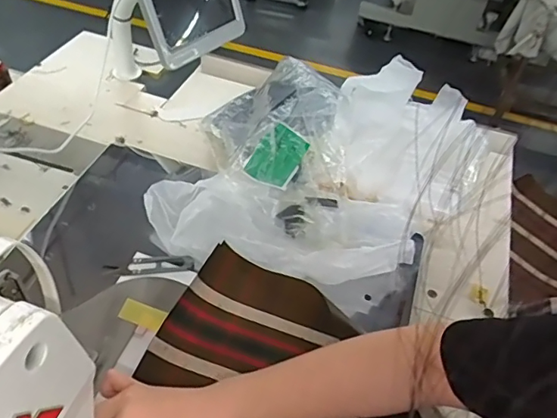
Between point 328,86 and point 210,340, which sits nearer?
point 210,340

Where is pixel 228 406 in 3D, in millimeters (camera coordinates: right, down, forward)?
(-43, 168, 430)

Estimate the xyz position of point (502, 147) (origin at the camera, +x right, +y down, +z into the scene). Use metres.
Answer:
(0.370, -0.102, 0.839)

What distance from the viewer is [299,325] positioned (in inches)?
21.48

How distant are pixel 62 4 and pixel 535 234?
2.304 metres

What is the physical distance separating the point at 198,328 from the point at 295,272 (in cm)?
12.5

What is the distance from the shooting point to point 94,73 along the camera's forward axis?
83.7cm

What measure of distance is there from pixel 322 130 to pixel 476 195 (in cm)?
24.6

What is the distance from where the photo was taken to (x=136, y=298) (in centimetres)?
55.0

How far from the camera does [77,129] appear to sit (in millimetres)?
751

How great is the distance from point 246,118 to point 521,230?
2.635 ft

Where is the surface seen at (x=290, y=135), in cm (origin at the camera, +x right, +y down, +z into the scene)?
(1.7, -9.8, 67.9)

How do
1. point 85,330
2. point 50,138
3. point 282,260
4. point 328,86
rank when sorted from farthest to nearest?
point 50,138 → point 328,86 → point 282,260 → point 85,330

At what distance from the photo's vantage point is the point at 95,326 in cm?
51.2

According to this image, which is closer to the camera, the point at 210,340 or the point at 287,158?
the point at 210,340

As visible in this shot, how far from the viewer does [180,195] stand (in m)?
0.616

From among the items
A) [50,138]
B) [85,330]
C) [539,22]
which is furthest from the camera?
[539,22]

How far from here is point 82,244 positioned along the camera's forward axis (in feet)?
2.066

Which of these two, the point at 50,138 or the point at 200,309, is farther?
the point at 50,138

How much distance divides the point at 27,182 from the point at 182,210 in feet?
0.752

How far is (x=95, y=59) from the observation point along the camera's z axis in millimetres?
857

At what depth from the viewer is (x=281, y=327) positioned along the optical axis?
1.784ft

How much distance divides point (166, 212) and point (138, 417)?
268mm
